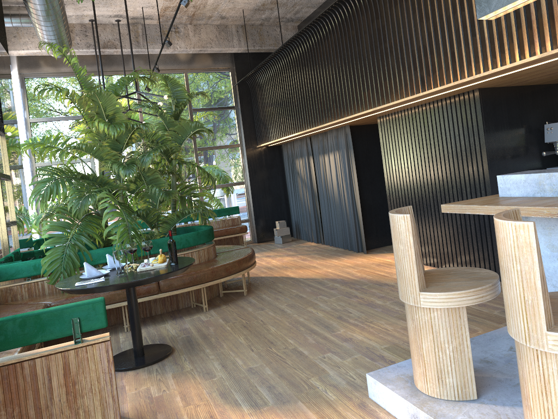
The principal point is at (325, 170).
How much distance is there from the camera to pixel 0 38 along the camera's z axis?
5496mm

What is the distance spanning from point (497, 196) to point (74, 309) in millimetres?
2769

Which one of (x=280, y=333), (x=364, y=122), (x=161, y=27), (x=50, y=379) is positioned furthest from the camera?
(x=161, y=27)

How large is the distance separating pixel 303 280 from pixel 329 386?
3.13 meters

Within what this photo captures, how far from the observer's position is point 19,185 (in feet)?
18.1

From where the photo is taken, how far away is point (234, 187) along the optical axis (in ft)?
33.9

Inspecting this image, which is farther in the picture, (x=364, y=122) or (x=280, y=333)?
(x=364, y=122)

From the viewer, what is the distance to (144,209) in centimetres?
574

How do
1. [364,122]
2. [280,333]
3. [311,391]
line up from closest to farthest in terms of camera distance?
[311,391]
[280,333]
[364,122]

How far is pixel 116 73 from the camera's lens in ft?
30.9

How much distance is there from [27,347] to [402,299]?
8.65ft

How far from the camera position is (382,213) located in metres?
7.98

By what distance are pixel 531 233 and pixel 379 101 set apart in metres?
4.24

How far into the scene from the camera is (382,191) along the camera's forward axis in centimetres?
800

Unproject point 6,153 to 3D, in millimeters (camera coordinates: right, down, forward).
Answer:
(-3314, -179, 5036)

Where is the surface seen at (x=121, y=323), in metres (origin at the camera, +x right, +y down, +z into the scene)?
(-2.22, 1.67, 5.28)

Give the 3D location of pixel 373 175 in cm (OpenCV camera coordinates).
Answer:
(79, 8, 794)

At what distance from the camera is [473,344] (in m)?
3.15

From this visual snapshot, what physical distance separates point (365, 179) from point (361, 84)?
214cm

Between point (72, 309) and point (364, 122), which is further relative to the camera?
point (364, 122)

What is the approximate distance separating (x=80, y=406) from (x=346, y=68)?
16.3 ft

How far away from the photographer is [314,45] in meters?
7.22

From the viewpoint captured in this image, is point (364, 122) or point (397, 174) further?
point (364, 122)
